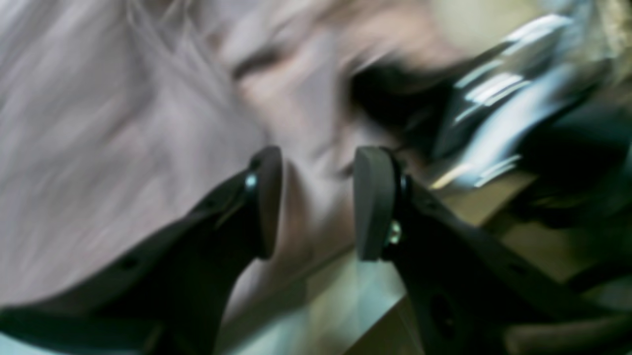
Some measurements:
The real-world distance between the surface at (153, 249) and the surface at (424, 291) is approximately 7 cm.
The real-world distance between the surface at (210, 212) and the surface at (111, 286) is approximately 3 cm.
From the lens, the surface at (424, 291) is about 8 cm away.
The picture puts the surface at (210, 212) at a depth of 8 cm.
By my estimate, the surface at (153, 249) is 6 cm from the camera.
